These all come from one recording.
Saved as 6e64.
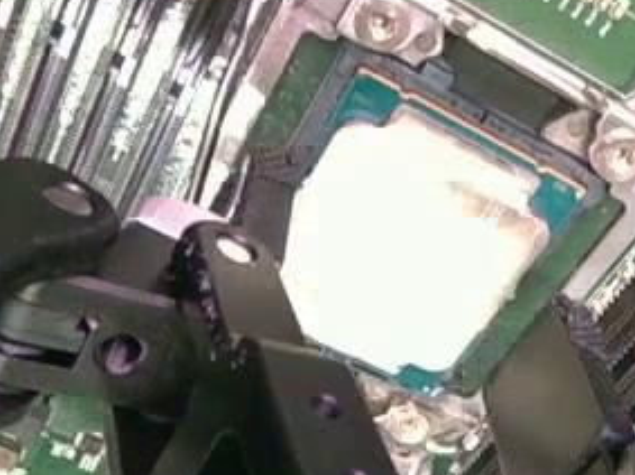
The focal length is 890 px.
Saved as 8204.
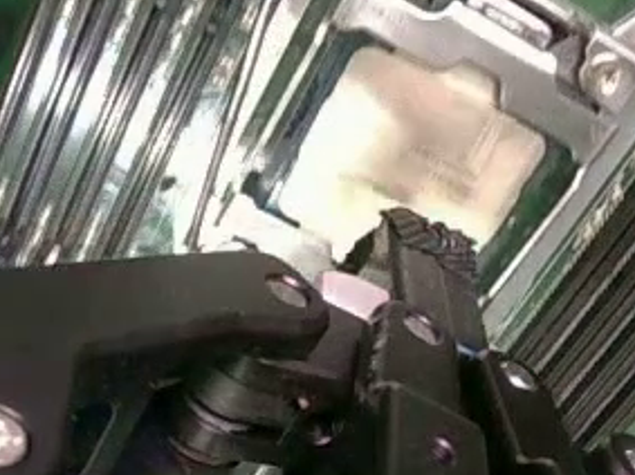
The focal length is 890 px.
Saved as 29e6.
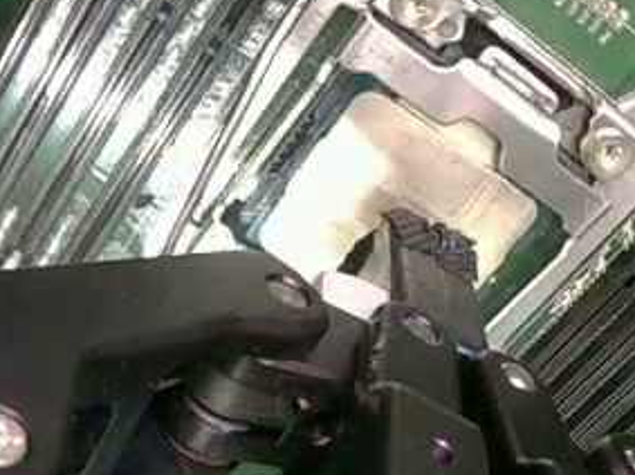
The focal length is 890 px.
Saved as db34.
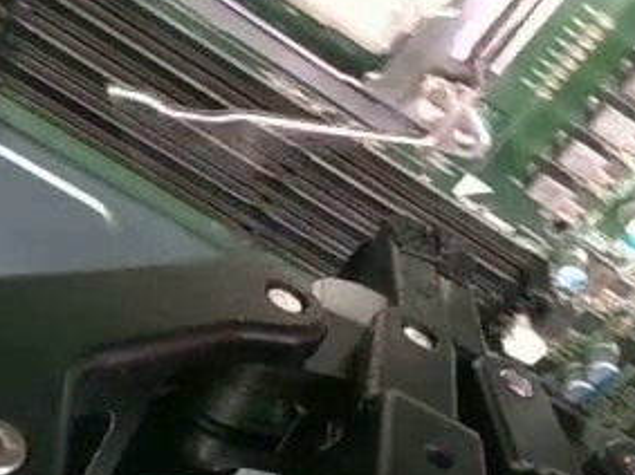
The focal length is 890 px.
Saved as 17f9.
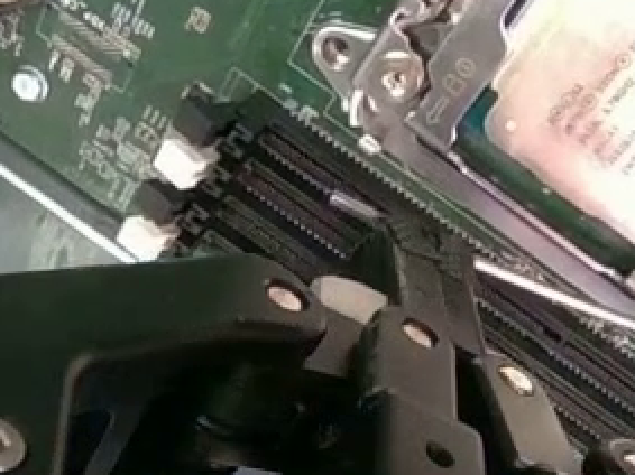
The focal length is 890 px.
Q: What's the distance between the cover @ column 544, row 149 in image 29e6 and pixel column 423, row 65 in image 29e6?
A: approximately 28mm
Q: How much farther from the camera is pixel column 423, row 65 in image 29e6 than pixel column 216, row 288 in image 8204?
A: 53mm
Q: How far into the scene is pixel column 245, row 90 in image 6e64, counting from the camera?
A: approximately 152mm
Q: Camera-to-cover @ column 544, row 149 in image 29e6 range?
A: approximately 165mm
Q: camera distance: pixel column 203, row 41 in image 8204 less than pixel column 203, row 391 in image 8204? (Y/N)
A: N
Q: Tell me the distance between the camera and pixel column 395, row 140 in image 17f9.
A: approximately 167mm
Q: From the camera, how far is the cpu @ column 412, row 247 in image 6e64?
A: approximately 159mm
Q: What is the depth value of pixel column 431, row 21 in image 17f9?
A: approximately 152mm
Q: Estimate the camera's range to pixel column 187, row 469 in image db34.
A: approximately 105mm
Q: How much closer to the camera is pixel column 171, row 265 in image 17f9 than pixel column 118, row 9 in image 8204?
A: 65mm
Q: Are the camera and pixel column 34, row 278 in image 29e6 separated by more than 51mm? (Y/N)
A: Y
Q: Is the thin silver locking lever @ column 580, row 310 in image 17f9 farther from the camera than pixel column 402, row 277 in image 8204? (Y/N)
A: Y
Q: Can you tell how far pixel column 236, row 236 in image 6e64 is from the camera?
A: approximately 116mm
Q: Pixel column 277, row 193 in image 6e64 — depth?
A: approximately 134mm
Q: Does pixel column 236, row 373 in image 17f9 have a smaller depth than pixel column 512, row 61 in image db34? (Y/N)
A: Y
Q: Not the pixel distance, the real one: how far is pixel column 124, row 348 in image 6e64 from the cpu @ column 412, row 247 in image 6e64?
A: approximately 68mm
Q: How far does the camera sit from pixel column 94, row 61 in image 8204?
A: approximately 176mm
